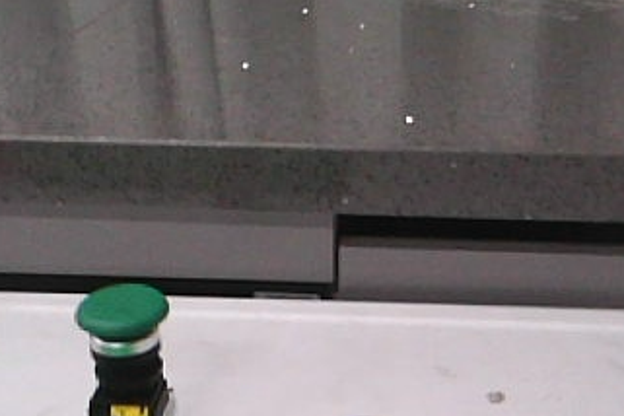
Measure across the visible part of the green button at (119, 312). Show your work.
Physical size ≈ 3.7 cm
Endpoints: (76, 312), (168, 312)
Apparent size = 168 − 76 = 92 px
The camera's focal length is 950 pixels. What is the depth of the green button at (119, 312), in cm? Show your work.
Distance = focal length × physical size ÷ apparent size = 950 × 3.7 ÷ 92 = 38.2 cm
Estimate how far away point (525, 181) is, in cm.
51.3
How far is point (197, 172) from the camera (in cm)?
52.5
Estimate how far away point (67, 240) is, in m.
0.57
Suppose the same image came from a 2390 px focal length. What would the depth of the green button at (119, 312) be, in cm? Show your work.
Distance = focal length × physical size ÷ apparent size = 2390 × 3.7 ÷ 92 = 96.1 cm
